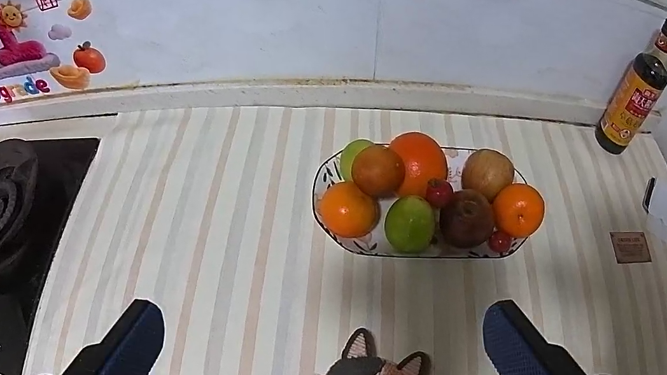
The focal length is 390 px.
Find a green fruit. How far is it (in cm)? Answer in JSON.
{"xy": [410, 223], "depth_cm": 40.3}
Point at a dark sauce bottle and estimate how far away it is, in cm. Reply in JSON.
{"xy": [635, 89], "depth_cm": 42.1}
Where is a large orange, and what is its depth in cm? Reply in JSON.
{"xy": [418, 155], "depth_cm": 43.2}
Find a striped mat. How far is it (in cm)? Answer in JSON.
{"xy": [217, 214], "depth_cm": 48.6}
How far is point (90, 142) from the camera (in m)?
0.570
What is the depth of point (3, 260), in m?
0.439
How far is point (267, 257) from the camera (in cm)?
45.1
